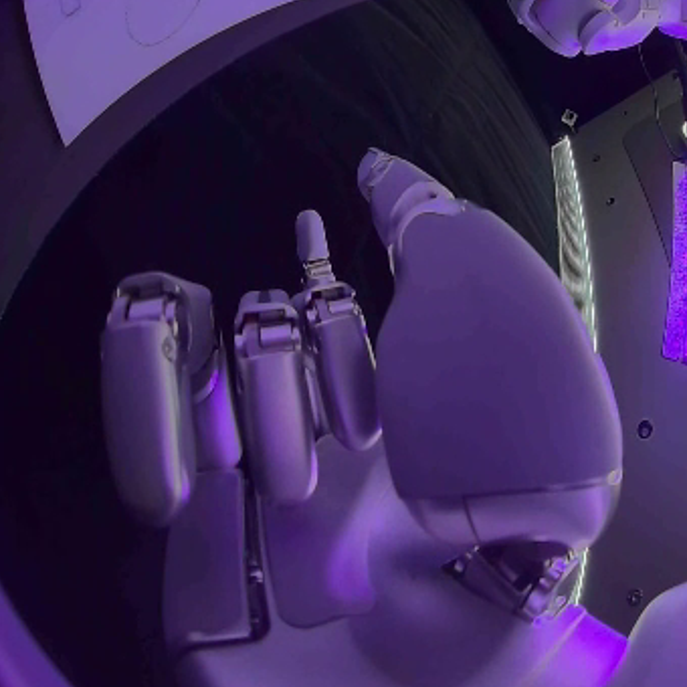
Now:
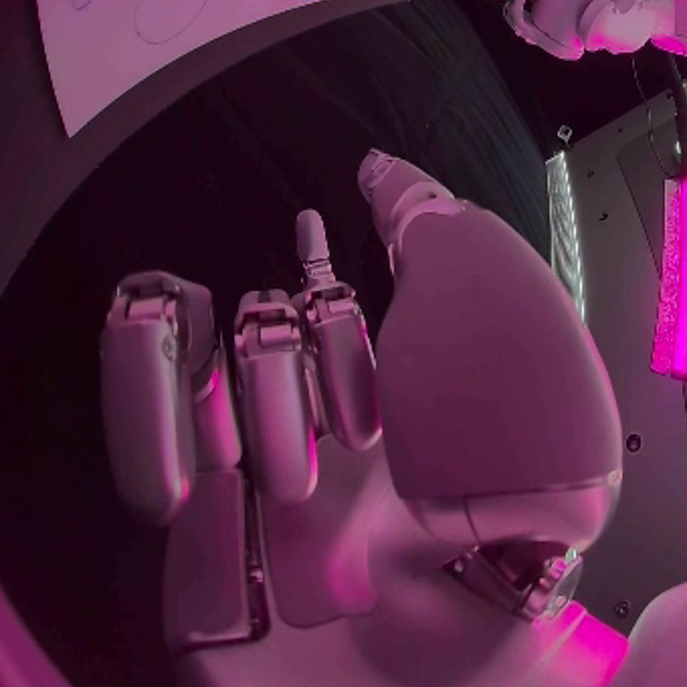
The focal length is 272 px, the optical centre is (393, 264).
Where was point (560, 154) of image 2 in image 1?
[565, 139]
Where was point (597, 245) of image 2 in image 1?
[604, 230]
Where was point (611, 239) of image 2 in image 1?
[618, 223]
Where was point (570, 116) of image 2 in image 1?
[574, 100]
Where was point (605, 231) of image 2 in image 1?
[612, 215]
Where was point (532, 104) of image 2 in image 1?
[535, 89]
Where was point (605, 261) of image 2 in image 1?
[613, 246]
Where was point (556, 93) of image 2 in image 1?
[560, 78]
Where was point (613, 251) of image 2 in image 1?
[621, 236]
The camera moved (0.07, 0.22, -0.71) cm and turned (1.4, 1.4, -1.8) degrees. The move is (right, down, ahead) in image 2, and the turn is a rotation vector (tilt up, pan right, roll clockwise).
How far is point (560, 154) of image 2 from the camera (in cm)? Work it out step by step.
Match in image 1: (565, 139)
Lens distortion: too large to triangulate
Estimated depth ≈ 268.0 cm
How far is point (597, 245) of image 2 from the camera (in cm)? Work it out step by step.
Match in image 1: (604, 230)
Lens distortion: too large to triangulate
Estimated depth ≈ 171.1 cm
